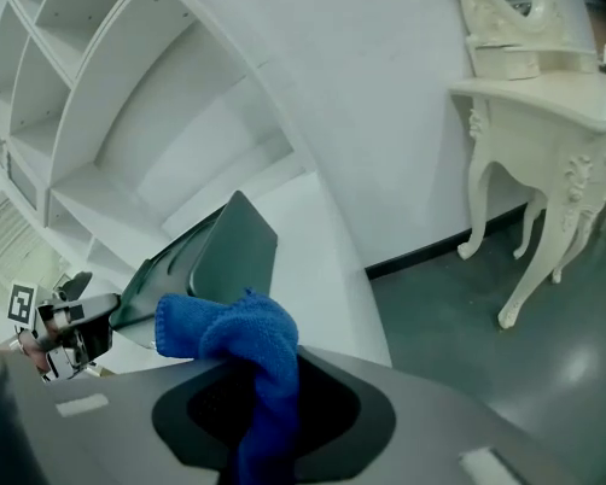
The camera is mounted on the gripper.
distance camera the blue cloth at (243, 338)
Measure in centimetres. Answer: 7.9 centimetres
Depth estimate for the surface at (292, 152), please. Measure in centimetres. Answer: 50.6 centimetres
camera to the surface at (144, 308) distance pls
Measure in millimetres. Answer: 139 millimetres
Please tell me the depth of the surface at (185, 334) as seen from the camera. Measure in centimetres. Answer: 8.0 centimetres
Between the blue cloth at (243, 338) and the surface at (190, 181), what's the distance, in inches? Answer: 27.5 inches
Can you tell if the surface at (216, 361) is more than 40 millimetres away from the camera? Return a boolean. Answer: True
